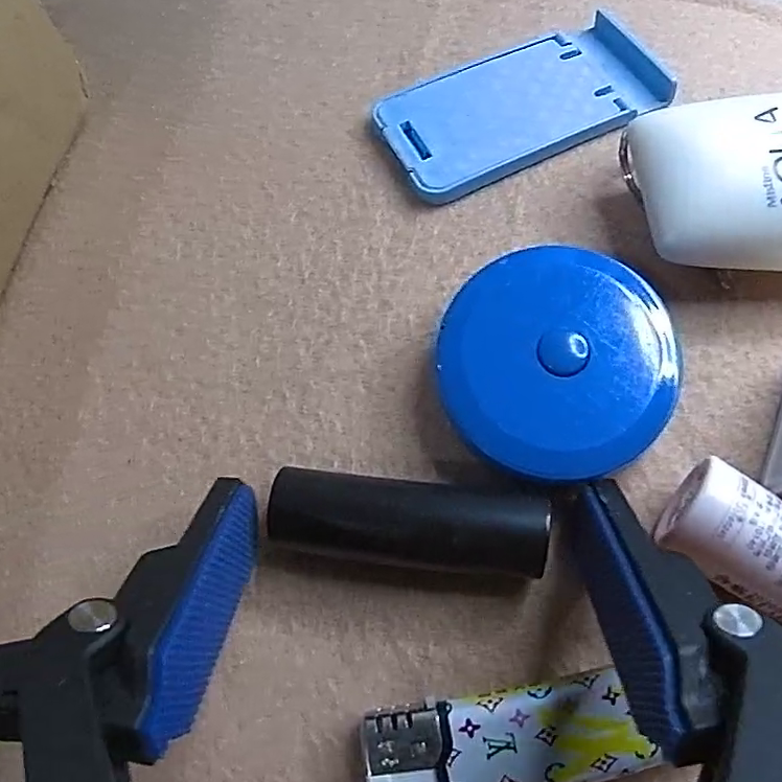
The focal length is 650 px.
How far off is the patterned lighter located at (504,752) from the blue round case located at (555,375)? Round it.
0.07 metres.
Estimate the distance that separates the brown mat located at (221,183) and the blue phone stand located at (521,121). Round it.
0.08 metres.
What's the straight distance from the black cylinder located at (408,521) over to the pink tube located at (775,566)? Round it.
0.07 metres.
